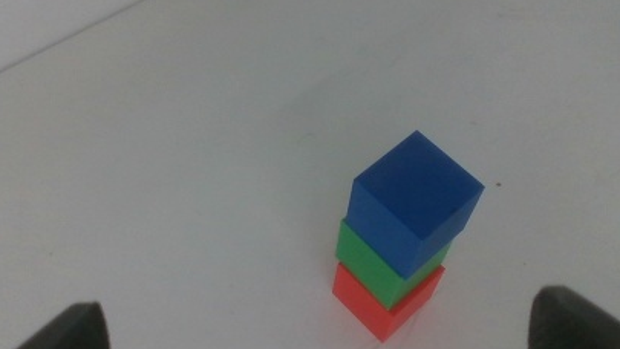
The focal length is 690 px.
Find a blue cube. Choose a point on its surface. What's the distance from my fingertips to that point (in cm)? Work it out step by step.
Where the fingertips would meet: pixel (332, 342), depth ≈ 11.9 cm
Blue cube: pixel (414, 193), depth ≈ 36.1 cm
Ahead = object depth - fingertip depth = 36.1 - 11.9 = 24.2 cm
Right of the fingertips ≈ 5.0 cm
Down from the fingertips ≈ -1.9 cm
Straight-line distance = sqrt(ahead^2 + right^2 + down^2) = sqrt(24.2^2 + 5.0^2 + (-1.9)^2) = 24.8 cm
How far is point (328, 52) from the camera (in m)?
0.632
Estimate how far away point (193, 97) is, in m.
0.604
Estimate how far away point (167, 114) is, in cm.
59.5
